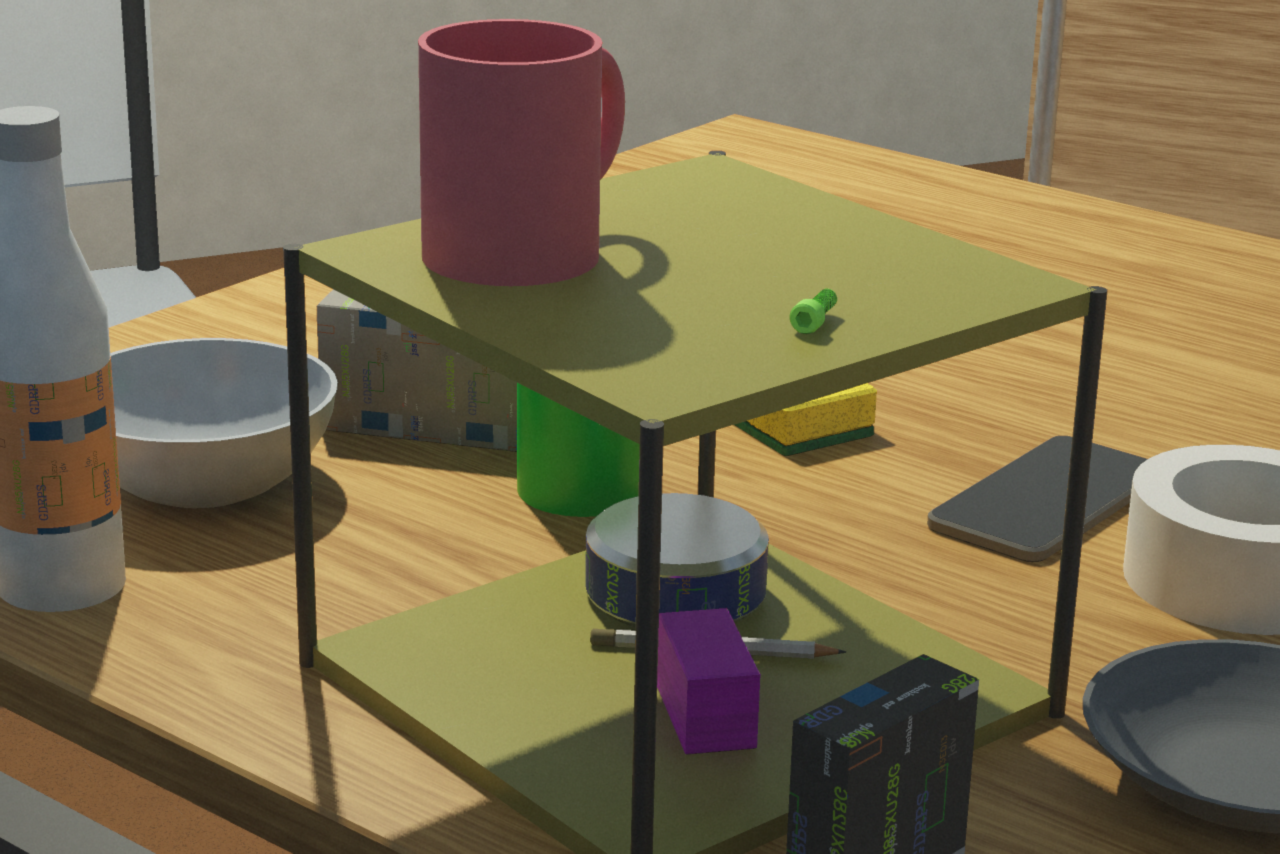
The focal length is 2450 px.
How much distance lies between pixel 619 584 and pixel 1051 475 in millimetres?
293

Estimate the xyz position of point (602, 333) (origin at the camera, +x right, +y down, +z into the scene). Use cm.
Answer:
(-1.4, -3.6, 94.2)

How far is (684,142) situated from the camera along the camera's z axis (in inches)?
73.95

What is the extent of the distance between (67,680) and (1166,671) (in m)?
0.48

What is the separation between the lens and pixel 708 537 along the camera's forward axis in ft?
3.71

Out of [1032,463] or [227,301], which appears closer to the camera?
[1032,463]

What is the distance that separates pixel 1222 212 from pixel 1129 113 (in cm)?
16.3

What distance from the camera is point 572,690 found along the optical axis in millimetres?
1067

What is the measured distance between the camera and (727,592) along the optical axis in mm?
1112

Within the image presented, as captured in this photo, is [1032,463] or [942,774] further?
[1032,463]

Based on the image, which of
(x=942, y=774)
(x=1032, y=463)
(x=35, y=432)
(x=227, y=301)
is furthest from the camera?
(x=227, y=301)

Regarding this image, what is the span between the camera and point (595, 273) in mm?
1005

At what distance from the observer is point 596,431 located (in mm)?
1236

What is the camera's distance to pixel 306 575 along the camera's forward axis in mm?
1084

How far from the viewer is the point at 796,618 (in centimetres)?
113.3

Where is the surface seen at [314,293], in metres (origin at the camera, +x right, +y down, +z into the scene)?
(-0.206, -0.085, 1.552)

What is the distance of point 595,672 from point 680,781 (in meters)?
0.10
